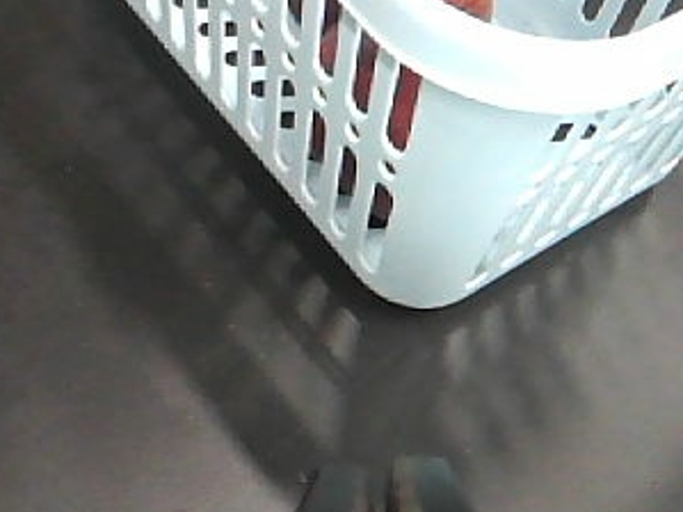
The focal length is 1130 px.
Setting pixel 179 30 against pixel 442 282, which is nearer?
pixel 442 282

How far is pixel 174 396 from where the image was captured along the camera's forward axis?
35.9cm

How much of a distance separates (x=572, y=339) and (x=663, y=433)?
0.044 meters

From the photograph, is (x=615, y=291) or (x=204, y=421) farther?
(x=615, y=291)

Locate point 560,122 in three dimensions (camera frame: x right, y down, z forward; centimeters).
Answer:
(5.7, -3.5, 29.0)

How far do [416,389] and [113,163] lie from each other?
5.38 inches

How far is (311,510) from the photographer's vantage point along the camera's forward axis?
0.103m

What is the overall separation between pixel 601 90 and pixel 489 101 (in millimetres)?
28

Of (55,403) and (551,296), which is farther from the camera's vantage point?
(551,296)

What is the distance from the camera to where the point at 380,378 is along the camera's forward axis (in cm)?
37.6

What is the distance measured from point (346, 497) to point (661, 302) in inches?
12.94

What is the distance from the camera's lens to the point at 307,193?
38.8cm

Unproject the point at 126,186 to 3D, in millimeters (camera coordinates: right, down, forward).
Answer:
(-76, -25, 404)

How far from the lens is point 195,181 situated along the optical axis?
0.410 m

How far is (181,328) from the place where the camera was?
0.374 meters

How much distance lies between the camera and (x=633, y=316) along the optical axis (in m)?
0.407

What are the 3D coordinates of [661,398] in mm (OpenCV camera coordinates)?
(111, 50, 388)

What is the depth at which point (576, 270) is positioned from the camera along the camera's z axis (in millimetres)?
415

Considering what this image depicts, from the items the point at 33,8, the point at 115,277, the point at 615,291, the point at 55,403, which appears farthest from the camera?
the point at 33,8

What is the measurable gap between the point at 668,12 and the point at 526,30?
61 millimetres

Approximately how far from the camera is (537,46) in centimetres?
26.2

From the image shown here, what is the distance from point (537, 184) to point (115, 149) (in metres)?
0.164

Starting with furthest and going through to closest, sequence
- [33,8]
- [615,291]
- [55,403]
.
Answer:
1. [33,8]
2. [615,291]
3. [55,403]
